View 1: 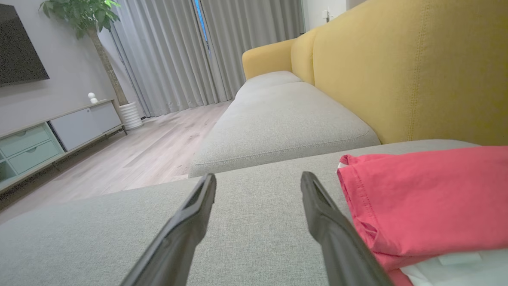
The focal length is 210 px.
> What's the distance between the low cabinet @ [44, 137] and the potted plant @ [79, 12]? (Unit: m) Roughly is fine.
1.66 metres.
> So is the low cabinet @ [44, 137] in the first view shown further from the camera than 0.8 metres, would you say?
Yes.
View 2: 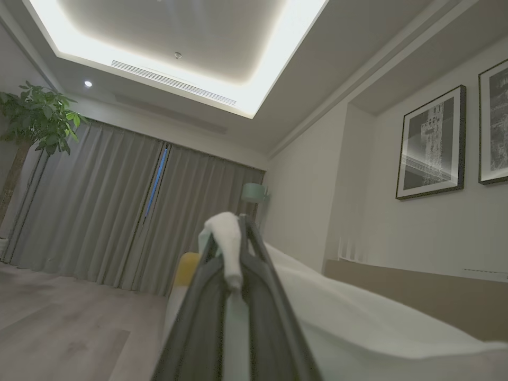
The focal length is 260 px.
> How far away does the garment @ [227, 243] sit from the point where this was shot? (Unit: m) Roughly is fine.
0.09 metres.
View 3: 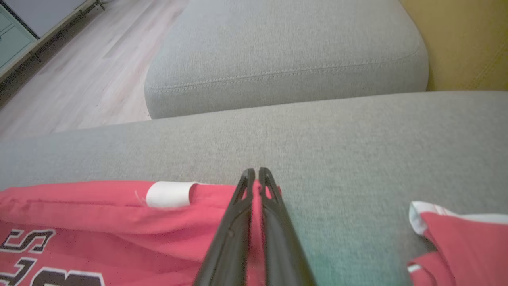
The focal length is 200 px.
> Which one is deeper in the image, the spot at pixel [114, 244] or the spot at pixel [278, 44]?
The spot at pixel [278, 44].
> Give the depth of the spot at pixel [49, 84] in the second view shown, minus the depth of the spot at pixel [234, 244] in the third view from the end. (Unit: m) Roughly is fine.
2.72 metres.
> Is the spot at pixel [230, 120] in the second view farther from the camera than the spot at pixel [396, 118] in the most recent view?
Yes.
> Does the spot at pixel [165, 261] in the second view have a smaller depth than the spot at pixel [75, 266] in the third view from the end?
No.
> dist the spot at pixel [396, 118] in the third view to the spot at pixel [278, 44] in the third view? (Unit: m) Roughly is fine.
0.23 metres.
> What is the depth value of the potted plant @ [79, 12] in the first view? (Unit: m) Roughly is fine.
2.54 metres.
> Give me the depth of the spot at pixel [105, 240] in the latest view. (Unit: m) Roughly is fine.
0.16 metres.
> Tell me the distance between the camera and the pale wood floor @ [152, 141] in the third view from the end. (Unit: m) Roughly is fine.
2.28 metres.
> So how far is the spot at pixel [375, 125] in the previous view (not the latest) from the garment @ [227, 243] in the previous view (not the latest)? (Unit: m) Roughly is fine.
2.43 metres.
